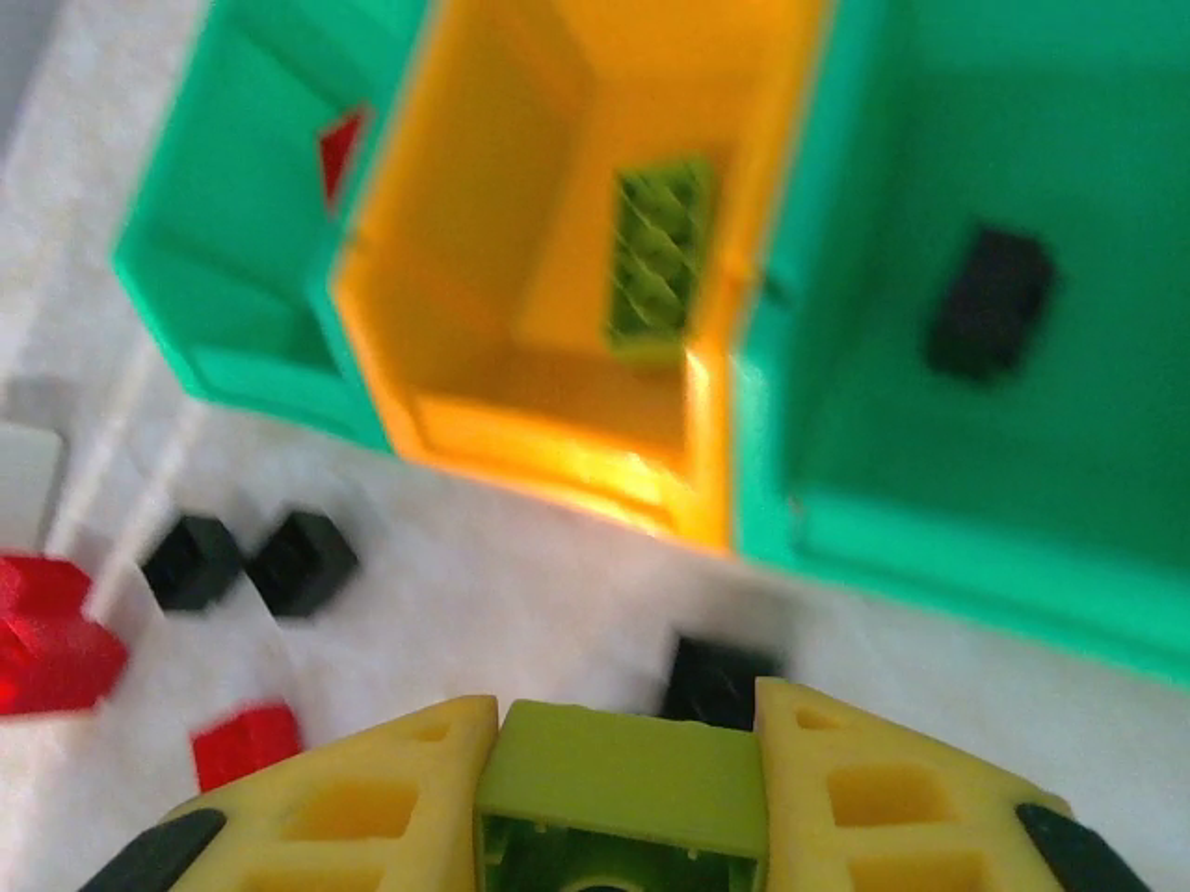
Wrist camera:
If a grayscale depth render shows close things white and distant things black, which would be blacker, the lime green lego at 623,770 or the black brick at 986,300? the black brick
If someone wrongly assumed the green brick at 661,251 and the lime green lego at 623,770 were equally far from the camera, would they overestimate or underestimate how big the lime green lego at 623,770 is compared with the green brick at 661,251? overestimate
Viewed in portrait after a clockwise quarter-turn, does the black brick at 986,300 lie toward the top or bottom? bottom
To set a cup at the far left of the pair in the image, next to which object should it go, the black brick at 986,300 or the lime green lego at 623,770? the lime green lego
